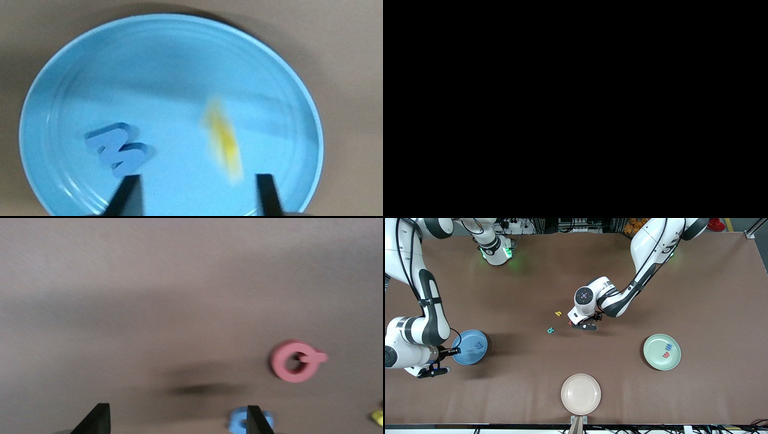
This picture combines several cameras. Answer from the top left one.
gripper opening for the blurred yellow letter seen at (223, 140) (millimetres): 19
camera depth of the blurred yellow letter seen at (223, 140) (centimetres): 26.5
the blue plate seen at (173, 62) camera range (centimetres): 24.4
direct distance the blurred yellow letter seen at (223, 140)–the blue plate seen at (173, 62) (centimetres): 6.7
